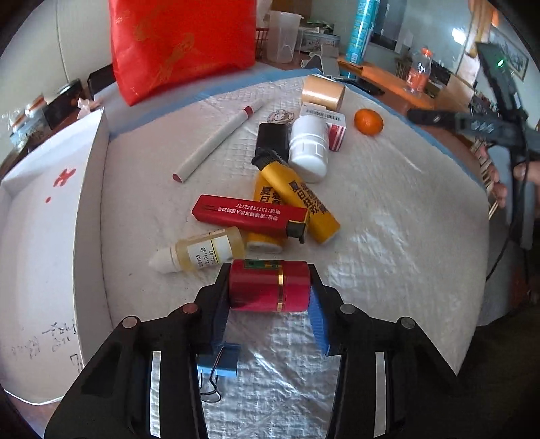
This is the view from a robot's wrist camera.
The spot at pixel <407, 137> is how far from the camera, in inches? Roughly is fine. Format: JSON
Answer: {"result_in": 10}
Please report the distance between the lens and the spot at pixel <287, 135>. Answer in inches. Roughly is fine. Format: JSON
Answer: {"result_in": 7}
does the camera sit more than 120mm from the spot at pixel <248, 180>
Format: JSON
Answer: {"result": true}
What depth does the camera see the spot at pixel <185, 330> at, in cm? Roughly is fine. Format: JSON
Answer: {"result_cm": 6}
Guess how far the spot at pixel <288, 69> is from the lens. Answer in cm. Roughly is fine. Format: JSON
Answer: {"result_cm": 39}
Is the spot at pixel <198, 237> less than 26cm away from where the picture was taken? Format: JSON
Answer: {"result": true}
